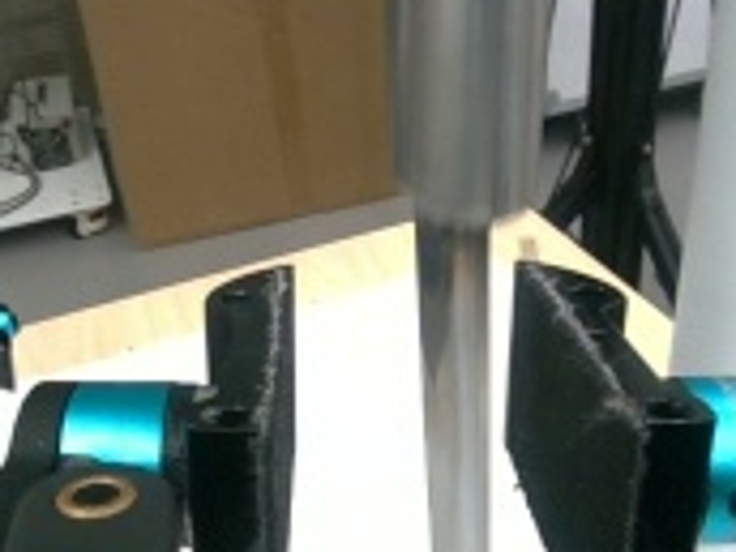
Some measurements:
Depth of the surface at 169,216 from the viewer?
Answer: About 2087 millimeters.
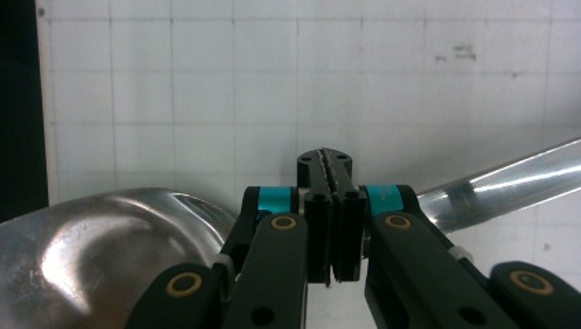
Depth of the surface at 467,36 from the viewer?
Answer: About 111 millimeters.
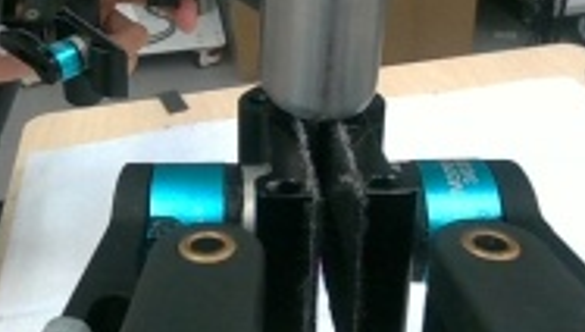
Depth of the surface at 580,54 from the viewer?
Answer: About 737 millimeters.
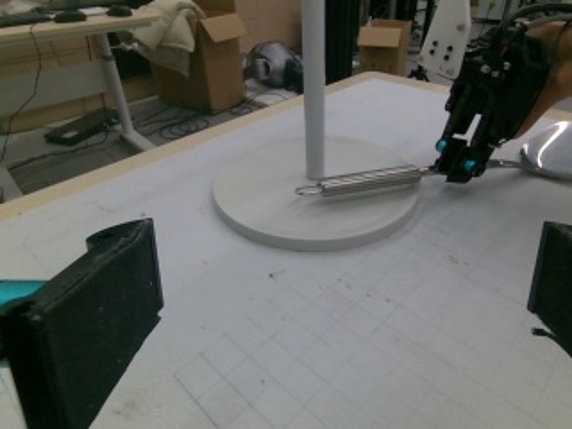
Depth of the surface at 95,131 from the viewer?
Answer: About 2101 millimeters.
